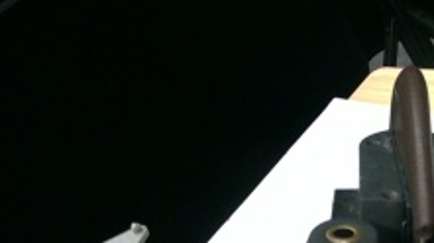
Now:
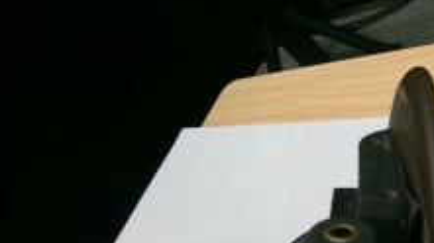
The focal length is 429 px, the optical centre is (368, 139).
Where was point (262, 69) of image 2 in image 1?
[377, 59]
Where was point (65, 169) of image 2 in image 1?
[202, 108]
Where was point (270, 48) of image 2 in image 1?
[390, 41]
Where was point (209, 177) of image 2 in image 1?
[356, 143]
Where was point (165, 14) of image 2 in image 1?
out of view
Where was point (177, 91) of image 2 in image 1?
[302, 62]
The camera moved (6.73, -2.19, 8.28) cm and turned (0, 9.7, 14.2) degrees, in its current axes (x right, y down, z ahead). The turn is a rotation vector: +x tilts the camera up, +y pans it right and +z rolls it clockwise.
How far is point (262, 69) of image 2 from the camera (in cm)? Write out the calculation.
In image 1: (377, 59)
Lens distortion: small
With the camera's turn undone = (377, 59) rotated by (0, -9.7, -14.2) degrees = (284, 67)
Shift in x = 284 - 262 = 22 px
Pixels from centre = 284 - 368 = -84 px
Depth = (focal length × move right - pixels from centre × move ahead) / shift = (429 × 6.73 - (-84) × 8.28) / 22 = (2887.17 - (-695.52)) / 22 = 3582.69 / 22 = 162.8 cm
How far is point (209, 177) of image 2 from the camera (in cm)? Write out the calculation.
In image 1: (356, 143)
Lens distortion: small
With the camera's turn undone = (356, 143) rotated by (0, -9.7, -14.2) degrees = (284, 155)
Shift in x = 284 - 209 = 75 px
Pixels from centre = 284 - 368 = -84 px
Depth = (focal length × move right - pixels from centre × move ahead) / shift = (429 × 6.73 - (-84) × 8.28) / 75 = (2887.17 - (-695.52)) / 75 = 3582.69 / 75 = 47.8 cm
